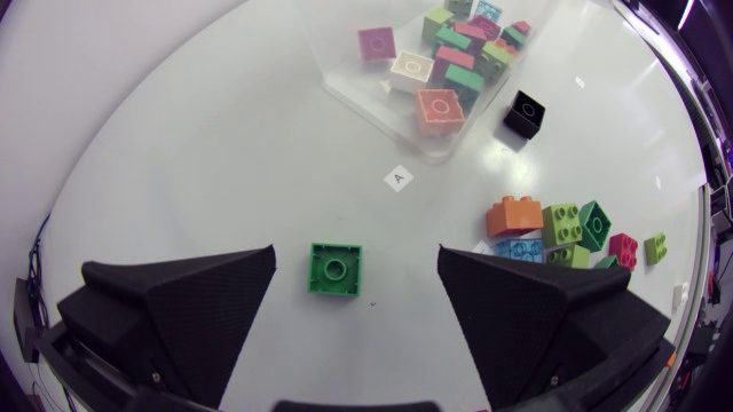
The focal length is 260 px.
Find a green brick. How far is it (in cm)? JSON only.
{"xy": [335, 258], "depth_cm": 15.9}
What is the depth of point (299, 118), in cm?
21.8
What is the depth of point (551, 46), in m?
0.249
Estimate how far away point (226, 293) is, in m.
0.065
